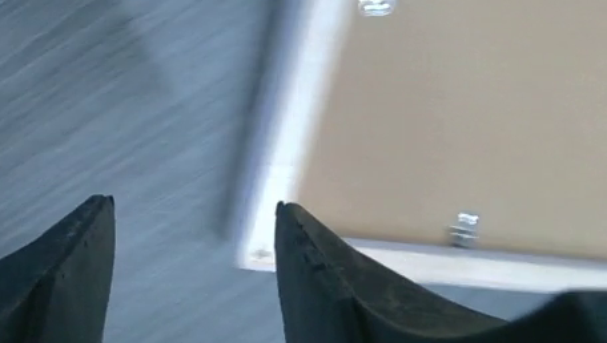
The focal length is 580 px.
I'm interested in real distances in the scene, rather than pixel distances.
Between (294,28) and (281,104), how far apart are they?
0.03 m

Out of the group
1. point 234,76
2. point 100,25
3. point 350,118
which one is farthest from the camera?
point 350,118

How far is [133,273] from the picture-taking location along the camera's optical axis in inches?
9.26

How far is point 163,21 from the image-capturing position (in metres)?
0.20

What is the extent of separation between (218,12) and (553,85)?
6.02 inches

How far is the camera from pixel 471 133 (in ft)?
0.87

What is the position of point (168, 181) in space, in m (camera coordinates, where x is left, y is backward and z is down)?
(0.054, -0.223, 0.004)

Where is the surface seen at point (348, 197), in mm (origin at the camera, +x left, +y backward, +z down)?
(-18, -257, 11)

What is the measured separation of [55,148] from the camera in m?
0.20

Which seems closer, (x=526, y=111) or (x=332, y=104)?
(x=332, y=104)

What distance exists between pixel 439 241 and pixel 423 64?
8.9 cm

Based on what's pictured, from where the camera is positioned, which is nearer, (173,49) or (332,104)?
(173,49)

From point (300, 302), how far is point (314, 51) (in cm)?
13.0

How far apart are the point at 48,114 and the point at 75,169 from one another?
0.02 metres

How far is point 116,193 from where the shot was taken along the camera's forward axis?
0.714ft

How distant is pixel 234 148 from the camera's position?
0.23 meters

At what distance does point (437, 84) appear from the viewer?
0.25m

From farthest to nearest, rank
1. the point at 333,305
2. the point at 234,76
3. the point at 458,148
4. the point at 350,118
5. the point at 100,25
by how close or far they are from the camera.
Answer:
the point at 458,148 > the point at 350,118 > the point at 234,76 > the point at 100,25 > the point at 333,305

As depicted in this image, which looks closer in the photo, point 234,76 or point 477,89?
point 234,76

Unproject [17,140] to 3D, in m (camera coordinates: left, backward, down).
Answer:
(0.104, -0.195, -0.011)

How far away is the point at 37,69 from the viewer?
0.615 feet

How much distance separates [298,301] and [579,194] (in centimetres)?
23.0

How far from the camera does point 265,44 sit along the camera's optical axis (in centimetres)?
21.4
